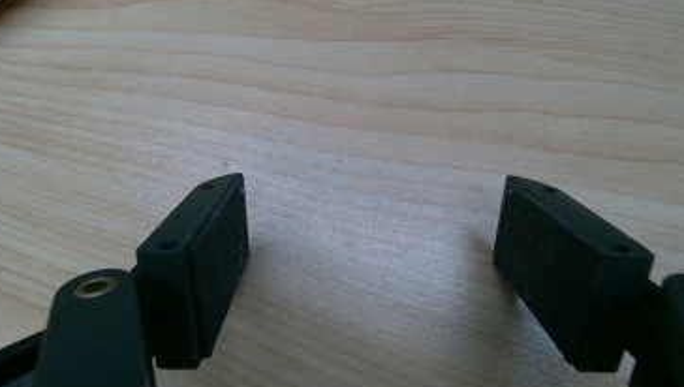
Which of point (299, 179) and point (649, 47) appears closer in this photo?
point (299, 179)

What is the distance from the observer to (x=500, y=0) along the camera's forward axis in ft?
0.496

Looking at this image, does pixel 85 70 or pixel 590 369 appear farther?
pixel 85 70

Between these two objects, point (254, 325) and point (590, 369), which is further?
point (254, 325)

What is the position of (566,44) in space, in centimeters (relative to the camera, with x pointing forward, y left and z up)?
(14.1, -7.8, 5.2)

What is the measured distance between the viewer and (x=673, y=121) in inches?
4.95

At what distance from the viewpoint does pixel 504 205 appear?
0.090m

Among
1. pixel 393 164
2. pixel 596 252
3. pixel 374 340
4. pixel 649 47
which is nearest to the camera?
pixel 596 252

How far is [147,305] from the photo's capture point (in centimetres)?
6.3

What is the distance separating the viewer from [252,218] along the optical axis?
10.9 centimetres

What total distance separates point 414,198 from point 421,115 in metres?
0.029

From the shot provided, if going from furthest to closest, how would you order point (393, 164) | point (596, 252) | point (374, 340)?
point (393, 164)
point (374, 340)
point (596, 252)

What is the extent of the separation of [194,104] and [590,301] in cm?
11.5

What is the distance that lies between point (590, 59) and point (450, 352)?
110 millimetres

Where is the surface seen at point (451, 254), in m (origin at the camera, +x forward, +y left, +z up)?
(0.105, -0.028, -0.016)

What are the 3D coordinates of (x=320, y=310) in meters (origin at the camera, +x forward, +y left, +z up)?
(0.098, 0.005, -0.028)

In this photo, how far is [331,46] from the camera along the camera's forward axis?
13.9 cm

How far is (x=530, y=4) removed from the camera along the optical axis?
0.151 meters

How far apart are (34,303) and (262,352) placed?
0.057m

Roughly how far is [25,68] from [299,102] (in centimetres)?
9.4

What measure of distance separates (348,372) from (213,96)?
0.090m

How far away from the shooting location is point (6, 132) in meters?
0.122

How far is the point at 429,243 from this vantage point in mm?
106
